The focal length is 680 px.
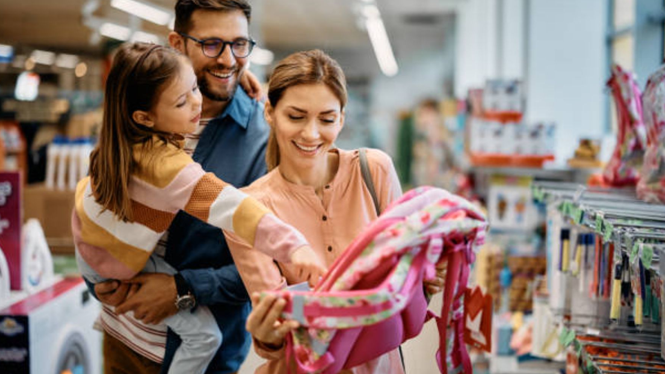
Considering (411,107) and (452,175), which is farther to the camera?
(411,107)

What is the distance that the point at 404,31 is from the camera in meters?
18.2

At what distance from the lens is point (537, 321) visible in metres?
3.31

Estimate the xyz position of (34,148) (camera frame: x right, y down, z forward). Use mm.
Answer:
(-2593, -337, 5904)

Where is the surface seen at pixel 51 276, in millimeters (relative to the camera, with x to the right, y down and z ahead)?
(-1440, 461, 3475)

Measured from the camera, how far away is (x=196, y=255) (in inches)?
82.7

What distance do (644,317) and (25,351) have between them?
92.4 inches

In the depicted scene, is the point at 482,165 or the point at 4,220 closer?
the point at 4,220

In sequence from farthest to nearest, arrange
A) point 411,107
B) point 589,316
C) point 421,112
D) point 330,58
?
point 411,107, point 421,112, point 589,316, point 330,58

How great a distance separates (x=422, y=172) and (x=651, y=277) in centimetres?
1139

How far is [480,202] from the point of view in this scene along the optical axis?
565 centimetres

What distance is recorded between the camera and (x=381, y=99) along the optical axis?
2368 cm

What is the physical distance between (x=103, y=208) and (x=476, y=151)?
3.70 metres

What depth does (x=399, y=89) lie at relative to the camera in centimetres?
2334

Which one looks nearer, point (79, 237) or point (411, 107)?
point (79, 237)

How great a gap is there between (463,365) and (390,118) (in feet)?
63.1

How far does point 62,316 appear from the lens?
316cm

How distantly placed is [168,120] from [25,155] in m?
4.88

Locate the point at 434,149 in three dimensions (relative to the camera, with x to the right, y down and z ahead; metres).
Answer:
(1.68, -0.62, 11.11)

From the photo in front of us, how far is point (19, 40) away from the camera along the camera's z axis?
62.0ft

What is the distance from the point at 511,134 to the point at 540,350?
2.17m

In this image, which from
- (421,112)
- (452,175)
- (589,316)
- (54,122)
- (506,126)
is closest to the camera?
(589,316)

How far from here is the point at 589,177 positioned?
165 inches
